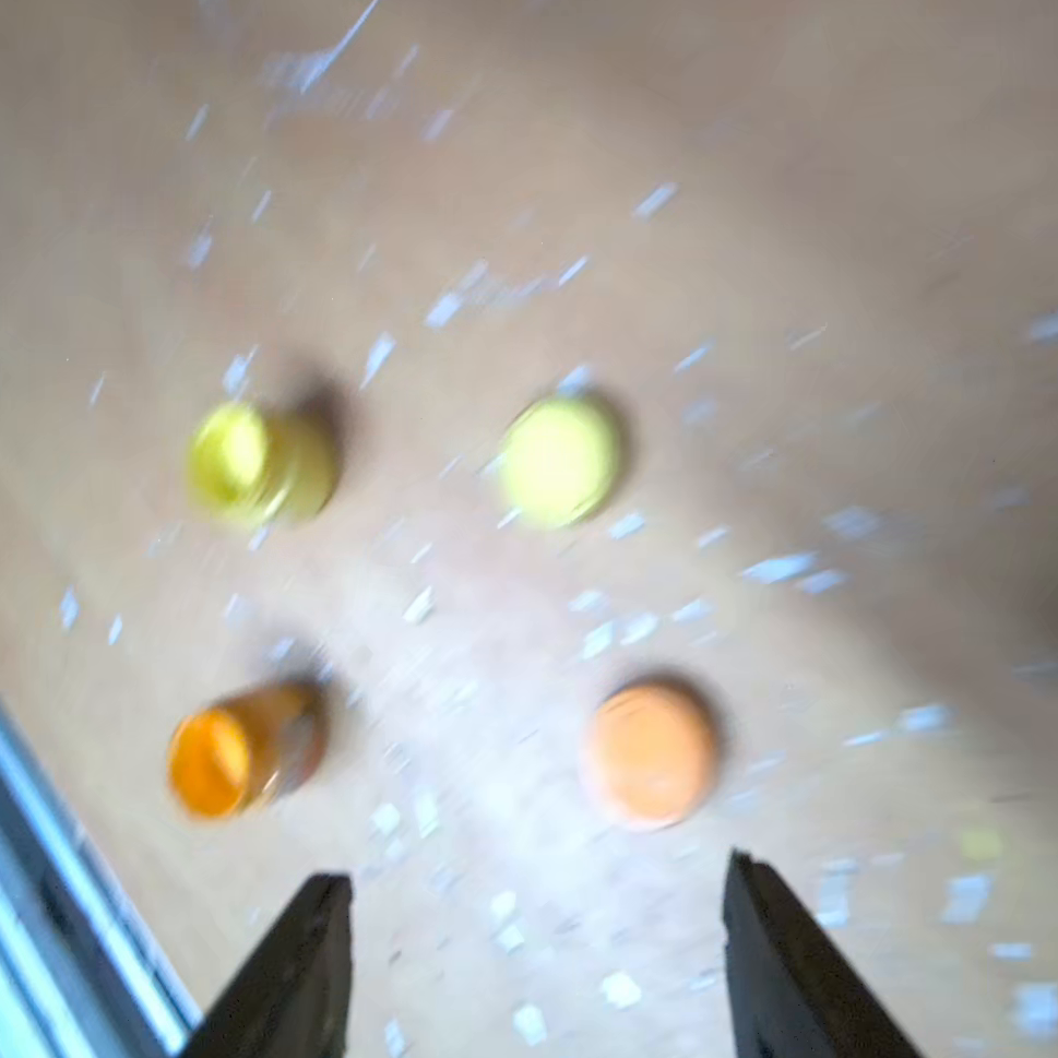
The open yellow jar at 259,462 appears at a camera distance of 21.7 centimeters.
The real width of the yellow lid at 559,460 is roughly 3.8 centimeters.
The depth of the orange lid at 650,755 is 19.1 centimeters.
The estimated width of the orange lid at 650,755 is 3.9 centimeters.
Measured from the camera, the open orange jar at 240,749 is 20.9 centimeters away.
